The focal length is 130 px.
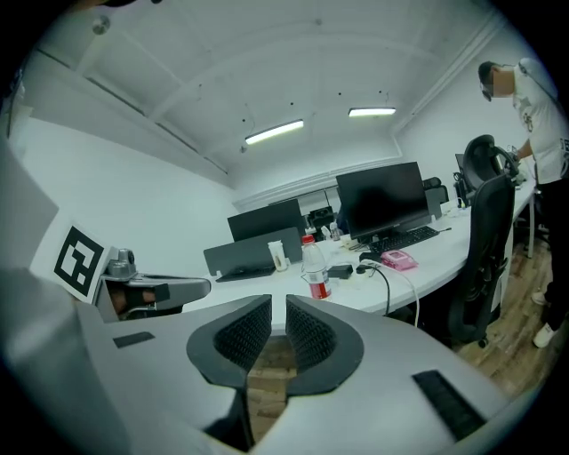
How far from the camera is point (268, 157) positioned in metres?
3.405

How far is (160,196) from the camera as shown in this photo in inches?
59.67

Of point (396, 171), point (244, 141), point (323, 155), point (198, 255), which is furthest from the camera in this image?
point (323, 155)

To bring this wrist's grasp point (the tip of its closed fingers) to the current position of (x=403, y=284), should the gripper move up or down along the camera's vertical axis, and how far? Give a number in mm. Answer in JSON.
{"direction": "down", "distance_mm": 121}

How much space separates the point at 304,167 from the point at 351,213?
303.3cm

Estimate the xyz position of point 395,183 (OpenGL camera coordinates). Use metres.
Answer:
(0.667, 0.283, -0.642)

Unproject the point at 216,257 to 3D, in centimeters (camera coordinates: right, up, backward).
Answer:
(-54.3, -21.5, -102.0)

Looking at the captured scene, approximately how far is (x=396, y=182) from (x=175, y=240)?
244.7 cm

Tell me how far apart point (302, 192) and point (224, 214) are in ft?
6.478

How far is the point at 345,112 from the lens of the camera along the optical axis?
2.366 m

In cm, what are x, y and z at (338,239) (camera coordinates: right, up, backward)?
(54.4, -8.6, -127.3)

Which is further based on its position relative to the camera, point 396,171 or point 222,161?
point 222,161

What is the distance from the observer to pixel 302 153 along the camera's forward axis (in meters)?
3.260

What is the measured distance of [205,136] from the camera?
2.344 metres

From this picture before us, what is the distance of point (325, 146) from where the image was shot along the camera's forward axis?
3.138 metres

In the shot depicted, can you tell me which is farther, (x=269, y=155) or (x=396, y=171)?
(x=269, y=155)

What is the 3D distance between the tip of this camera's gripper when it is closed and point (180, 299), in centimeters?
12.8

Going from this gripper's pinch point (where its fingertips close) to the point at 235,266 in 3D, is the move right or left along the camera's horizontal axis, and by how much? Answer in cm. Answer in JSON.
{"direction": "left", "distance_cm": 36.8}

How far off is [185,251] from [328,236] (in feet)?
6.491

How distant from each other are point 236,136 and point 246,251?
9.346 ft

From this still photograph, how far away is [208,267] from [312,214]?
105.85 inches

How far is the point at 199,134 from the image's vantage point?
223.9 centimetres

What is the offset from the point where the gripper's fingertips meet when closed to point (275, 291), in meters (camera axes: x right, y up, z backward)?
(-0.031, -0.228, -0.489)

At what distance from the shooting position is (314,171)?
3.258 metres

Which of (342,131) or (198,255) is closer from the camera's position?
(198,255)

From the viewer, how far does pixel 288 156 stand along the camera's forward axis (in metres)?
3.330

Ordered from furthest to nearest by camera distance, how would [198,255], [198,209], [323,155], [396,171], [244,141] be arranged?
[323,155] > [244,141] > [198,209] > [198,255] > [396,171]
